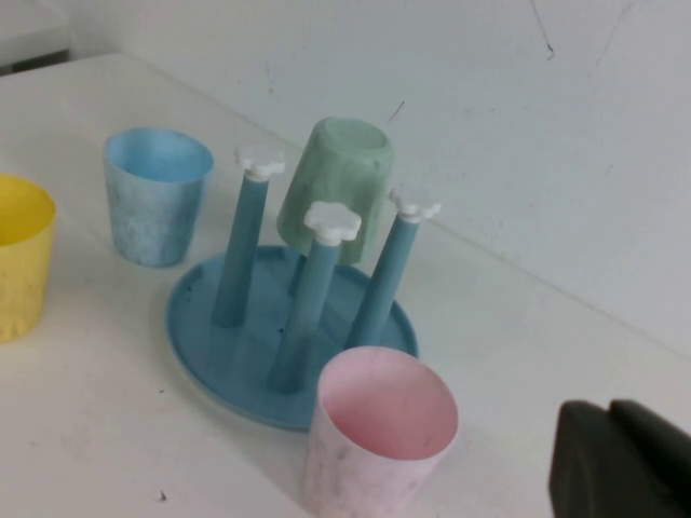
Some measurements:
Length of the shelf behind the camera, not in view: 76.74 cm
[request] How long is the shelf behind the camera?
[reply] 76.74 cm
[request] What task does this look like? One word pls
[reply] Stacking
[request] So how far is the spot at pixel <579, 271> from the spot at pixel <106, 207>? No need to be exact.
[reply] 43 centimetres
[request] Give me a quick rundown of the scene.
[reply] A round blue stand with upright pegs sits on a white surface next to a pale wall, and a green cup hangs upside down on one peg. Pink, blue and yellow cups stand upright around it, with the yellow one cut off at the left edge. Something dark and blurry pokes in at the lower right.
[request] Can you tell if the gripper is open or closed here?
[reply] Not for certain, since only a dark, blurry part that may be the gripper shows at the lower right.
[request] Tell me which of the spot at pixel <421, 434> and the stand at <217, 345> sits nearer to the lens.
[reply] the spot at pixel <421, 434>
[request] Estimate the true distance between the spot at pixel <256, 326> and the stand at <217, 345>. No need to be exact.
[reply] 4 centimetres
